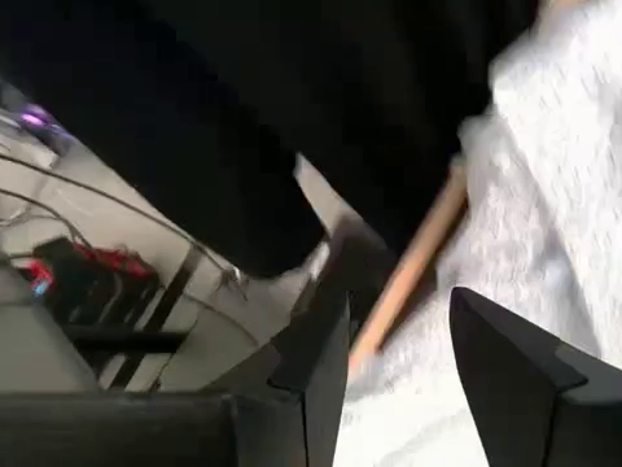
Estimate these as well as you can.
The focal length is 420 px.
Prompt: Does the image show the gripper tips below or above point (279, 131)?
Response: below

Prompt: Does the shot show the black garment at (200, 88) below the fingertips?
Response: no

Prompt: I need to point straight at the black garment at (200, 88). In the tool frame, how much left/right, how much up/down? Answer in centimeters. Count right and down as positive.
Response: [-10.1, -5.4]

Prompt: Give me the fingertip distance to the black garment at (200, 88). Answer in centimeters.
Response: 18.4

